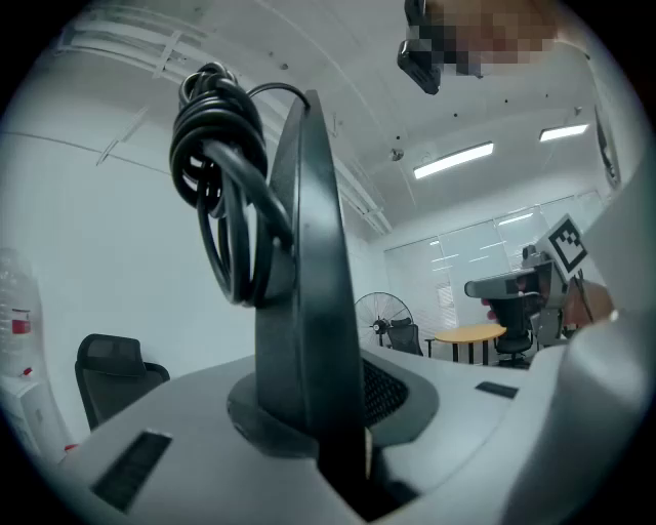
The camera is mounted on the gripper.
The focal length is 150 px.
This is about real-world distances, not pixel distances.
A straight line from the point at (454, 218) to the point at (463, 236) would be 32 centimeters long.
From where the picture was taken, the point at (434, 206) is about 223 centimeters away.
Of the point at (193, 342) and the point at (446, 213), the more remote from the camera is the point at (446, 213).
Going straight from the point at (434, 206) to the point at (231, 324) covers 298 centimeters.
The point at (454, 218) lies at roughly 202 centimeters from the camera.
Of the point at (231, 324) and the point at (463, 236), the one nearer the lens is the point at (231, 324).
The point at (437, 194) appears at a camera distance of 218 centimeters.
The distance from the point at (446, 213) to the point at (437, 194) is 38 centimeters.
